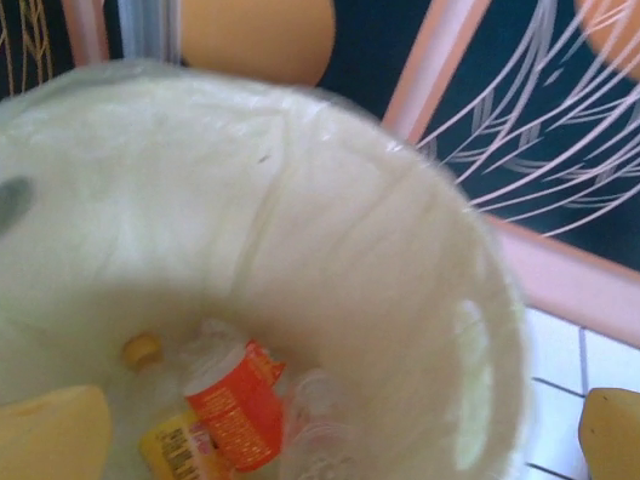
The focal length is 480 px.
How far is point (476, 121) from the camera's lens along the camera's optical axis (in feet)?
1.479

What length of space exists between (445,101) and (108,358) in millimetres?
372

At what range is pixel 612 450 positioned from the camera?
83 mm

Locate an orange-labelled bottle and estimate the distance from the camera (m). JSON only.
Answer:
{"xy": [234, 395], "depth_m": 0.360}

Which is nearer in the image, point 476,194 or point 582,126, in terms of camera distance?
point 582,126

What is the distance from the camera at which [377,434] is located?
0.323 meters

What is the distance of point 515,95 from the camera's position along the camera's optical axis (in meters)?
0.419

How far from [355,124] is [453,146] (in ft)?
0.775

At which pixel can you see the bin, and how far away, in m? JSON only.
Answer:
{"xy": [366, 245], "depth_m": 0.317}

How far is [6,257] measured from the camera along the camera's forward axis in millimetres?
238

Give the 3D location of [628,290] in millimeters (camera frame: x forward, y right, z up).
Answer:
(550, 365, -60)

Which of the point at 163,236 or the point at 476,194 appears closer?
the point at 163,236

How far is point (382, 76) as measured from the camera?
1.460ft

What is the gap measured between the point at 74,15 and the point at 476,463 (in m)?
0.406

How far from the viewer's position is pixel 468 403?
0.760 feet

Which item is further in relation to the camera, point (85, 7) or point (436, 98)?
point (436, 98)

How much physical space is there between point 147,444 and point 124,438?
0.032 metres

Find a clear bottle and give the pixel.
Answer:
[316,457]

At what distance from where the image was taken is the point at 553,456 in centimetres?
49.7

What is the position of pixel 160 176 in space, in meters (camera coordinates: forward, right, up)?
(0.292, -0.096, 0.038)
